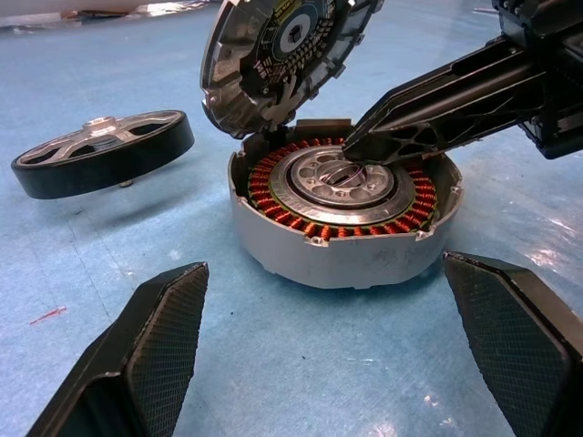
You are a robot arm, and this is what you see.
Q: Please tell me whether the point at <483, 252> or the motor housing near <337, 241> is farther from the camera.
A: point at <483, 252>
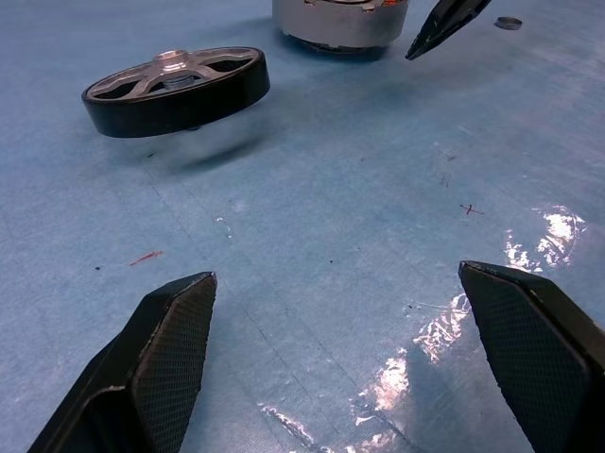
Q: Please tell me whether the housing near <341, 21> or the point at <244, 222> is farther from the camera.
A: housing near <341, 21>
